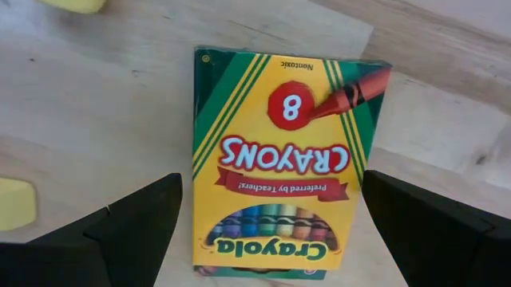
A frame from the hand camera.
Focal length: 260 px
Which lateral direction should the end effector move to get clear of the yellow eraser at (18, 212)?
Answer: right
If the yellow eraser at (18, 212) marks the destination, how far should the crayon box at (286, 108) travel left/right, up/down and forward/back as the camera sees it? (in centimetres) Positive means right and down and forward.
Answer: [-11.7, 4.4, 2.0]
